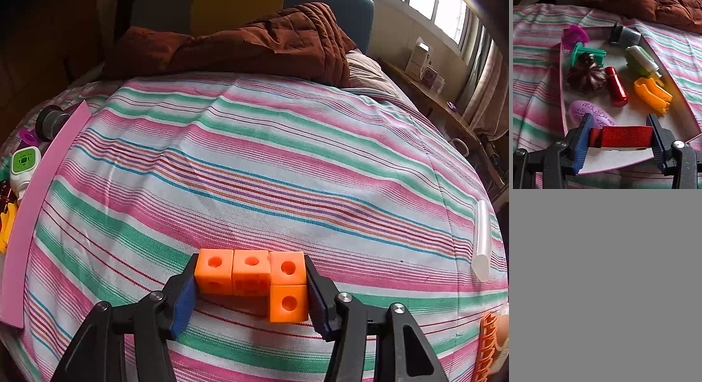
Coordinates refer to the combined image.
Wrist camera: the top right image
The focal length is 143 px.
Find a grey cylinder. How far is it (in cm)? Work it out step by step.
Pixel: (624, 35)
Edges: (611, 32), (639, 42)
Size in the image = sqrt((639 - 611)**2 + (42 - 32)**2) = 30 px
Actual size ~ 6.6 cm
Distance from the camera = focal length * actual size / size in the image = 143 * 6.6 / 30 = 31.5 cm
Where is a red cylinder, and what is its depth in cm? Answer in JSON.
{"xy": [617, 86], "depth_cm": 22.4}
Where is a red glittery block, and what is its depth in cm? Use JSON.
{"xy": [623, 136], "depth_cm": 9.2}
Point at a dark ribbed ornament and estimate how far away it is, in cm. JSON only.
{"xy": [587, 76], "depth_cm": 20.7}
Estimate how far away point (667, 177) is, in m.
0.158
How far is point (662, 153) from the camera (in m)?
0.072
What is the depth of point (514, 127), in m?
0.164
